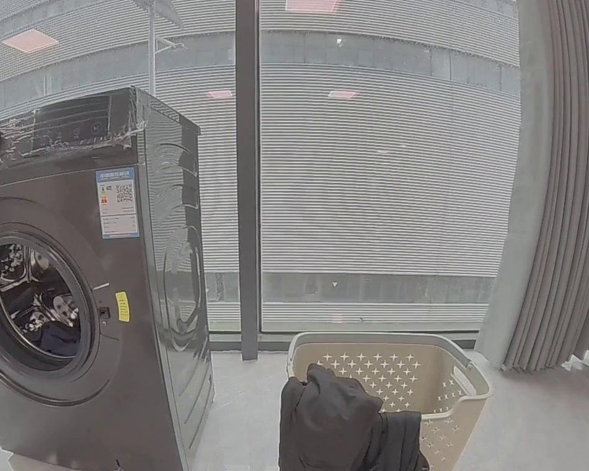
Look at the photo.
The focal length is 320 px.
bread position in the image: can't see any bread
basket position in the image: <452, 379>
point <535, 323> distance from lens (millimeters): 1088
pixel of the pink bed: no pink bed visible
